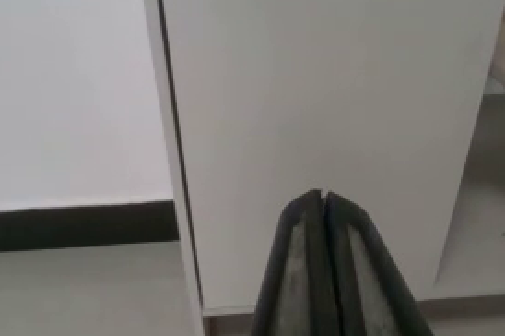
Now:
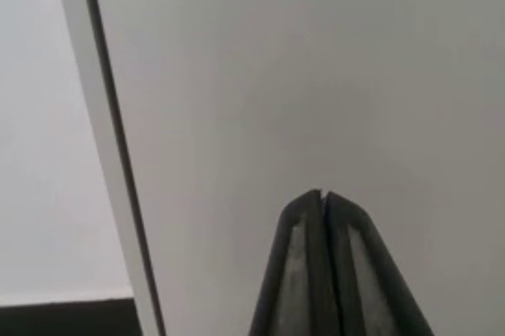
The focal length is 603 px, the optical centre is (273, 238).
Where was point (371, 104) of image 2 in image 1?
out of view
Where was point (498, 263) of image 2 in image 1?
[428, 97]
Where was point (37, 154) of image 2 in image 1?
[80, 66]
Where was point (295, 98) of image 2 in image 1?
out of view
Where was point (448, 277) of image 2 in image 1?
[393, 108]
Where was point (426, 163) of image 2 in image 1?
[371, 8]
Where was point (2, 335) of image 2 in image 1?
[42, 234]
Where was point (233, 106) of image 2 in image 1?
out of view
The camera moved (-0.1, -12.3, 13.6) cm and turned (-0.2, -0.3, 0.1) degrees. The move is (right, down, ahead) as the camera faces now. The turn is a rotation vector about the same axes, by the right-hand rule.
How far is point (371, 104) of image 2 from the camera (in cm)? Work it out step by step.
In image 1: out of view, so can't triangulate
Depth by eye ≈ 24.2 cm
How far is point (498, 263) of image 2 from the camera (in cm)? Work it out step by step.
In image 1: (428, 97)
Lens distortion: small
Without the rotation = (428, 97) rotated by (0.2, 0.3, -0.1) degrees = (431, 94)
Shift in y = 94 - 263 = -169 px
Pixels from centre = 94 - 238 = -144 px
Depth = (focal length * move down - pixels from centre * move ahead) / shift = (603 * (-12.3) - (-144) * 13.6) / (-169) = (-7416.9 - (-1958.4)) / (-169) = -5458.5 / (-169) = 32.3 cm
